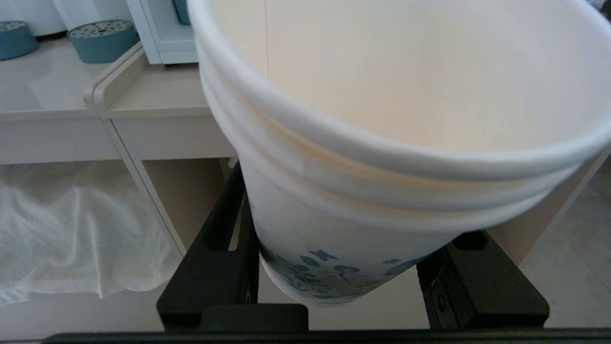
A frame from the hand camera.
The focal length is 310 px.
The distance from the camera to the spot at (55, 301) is 83.7 cm.
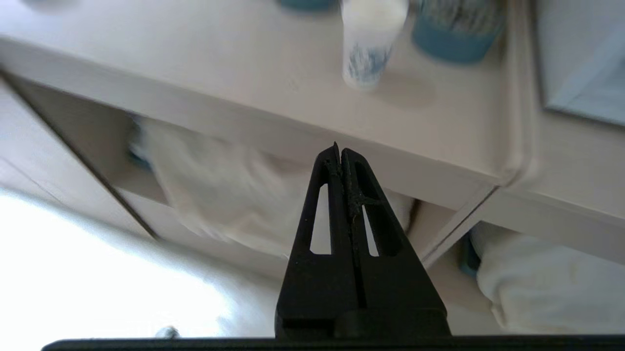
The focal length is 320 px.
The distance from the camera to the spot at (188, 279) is 114.3 cm.
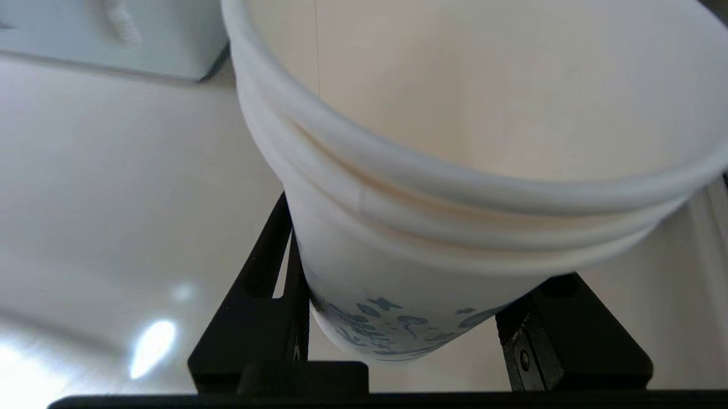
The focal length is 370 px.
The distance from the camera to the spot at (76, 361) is 25.6 cm.
